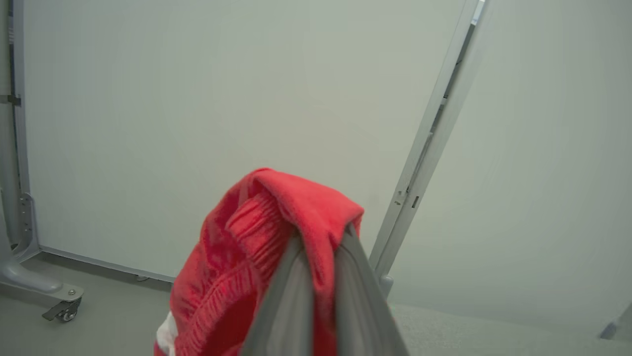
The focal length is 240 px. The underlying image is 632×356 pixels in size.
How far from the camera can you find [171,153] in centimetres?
59.8

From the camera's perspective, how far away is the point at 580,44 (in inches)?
21.06

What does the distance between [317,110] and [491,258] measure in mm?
670

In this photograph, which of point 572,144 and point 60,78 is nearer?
point 60,78

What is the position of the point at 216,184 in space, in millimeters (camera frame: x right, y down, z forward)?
(-257, 19, 626)

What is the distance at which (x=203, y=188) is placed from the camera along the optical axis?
62.7cm

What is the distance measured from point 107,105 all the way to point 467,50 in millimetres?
850

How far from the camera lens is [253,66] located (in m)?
0.542

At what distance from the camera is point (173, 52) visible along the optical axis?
52.5 centimetres

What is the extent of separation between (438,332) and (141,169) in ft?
2.418

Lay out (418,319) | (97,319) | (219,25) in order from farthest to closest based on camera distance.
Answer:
(97,319) > (219,25) > (418,319)

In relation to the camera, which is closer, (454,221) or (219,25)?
(219,25)

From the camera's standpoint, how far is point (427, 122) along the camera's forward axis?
597mm

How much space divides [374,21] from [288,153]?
35.3cm

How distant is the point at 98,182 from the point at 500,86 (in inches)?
40.84

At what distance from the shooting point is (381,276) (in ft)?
2.339

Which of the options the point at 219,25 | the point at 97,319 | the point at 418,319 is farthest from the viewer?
the point at 97,319

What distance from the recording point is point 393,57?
546mm

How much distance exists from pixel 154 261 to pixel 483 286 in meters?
0.994

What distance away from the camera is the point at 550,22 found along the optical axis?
519 millimetres

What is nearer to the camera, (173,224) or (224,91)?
(224,91)

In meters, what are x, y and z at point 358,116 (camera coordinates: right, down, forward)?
(0.105, -0.147, 0.588)

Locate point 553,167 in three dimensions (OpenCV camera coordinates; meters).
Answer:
(0.648, -0.024, 0.632)
